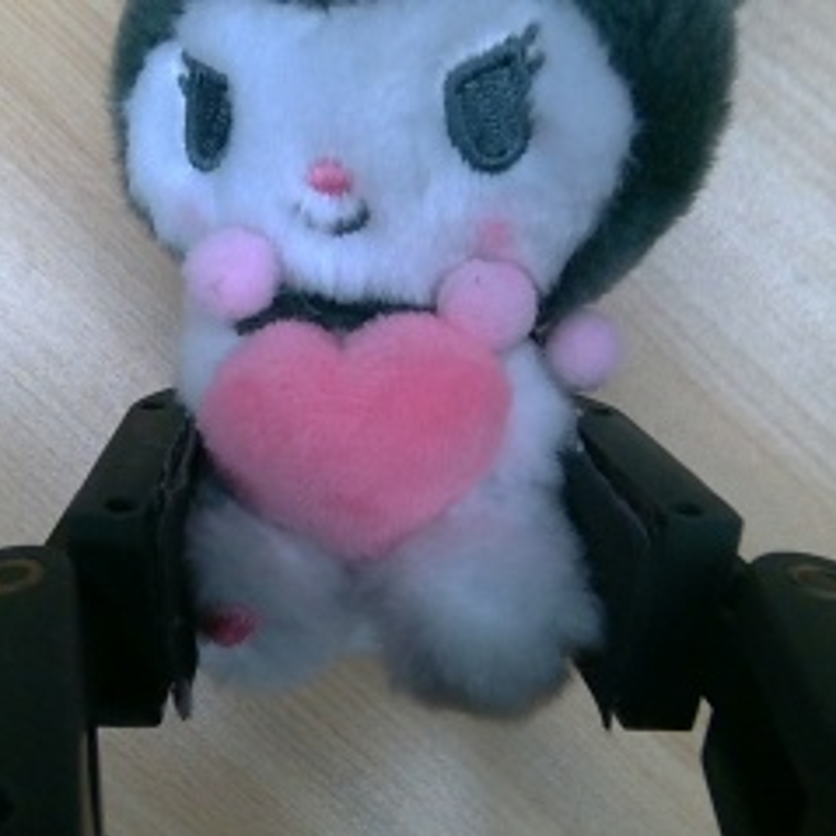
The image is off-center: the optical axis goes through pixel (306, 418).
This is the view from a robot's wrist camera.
Query: how far is the small plush toy from the camera along each axis (x forward, y right, z up)? give three numbers in centimeters.
Result: (6.4, 0.9, 2.2)
Query: Where is the pink heart located with respect to the camera? Answer as x, y, z in centimeters, with axes x forward, y right, z up.
Result: (6.4, 0.4, -0.1)
